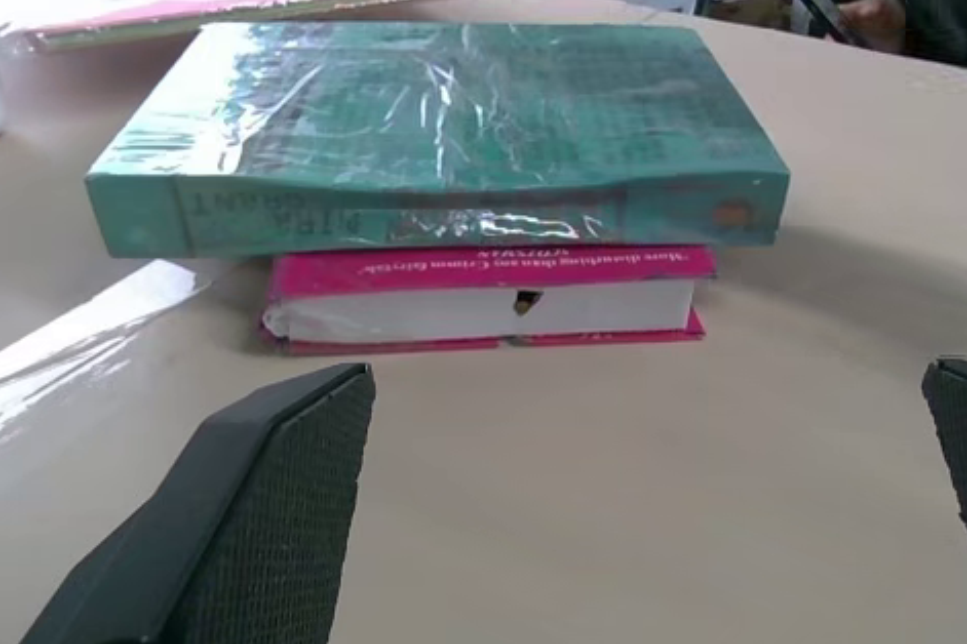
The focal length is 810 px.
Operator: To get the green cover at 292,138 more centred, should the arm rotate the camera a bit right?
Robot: no
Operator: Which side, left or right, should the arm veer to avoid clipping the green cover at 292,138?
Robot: right
